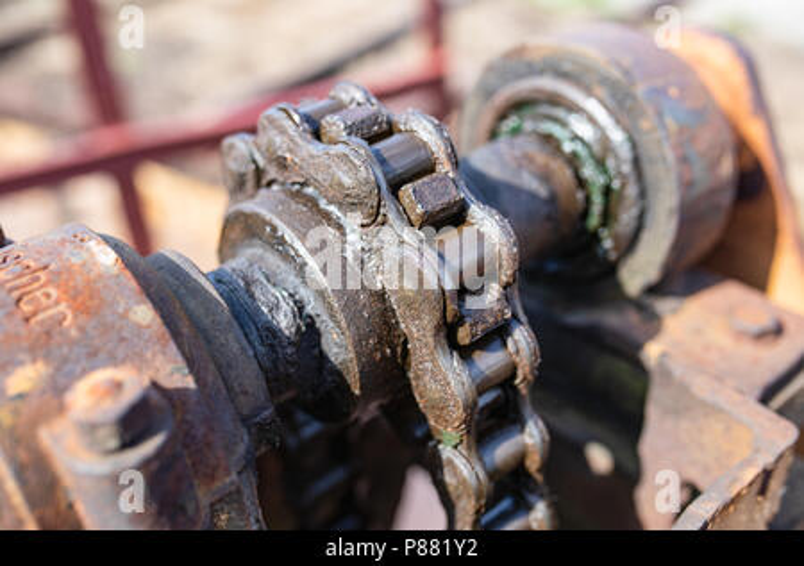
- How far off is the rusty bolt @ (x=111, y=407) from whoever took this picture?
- Somewhere near 419 millimetres.
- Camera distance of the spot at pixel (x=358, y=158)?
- Its depth is about 513 millimetres.
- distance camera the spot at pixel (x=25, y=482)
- Somewhere near 419 millimetres.
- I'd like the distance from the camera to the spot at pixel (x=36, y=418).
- Depth: 427 millimetres.
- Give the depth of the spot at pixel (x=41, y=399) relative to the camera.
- That's 431 millimetres.
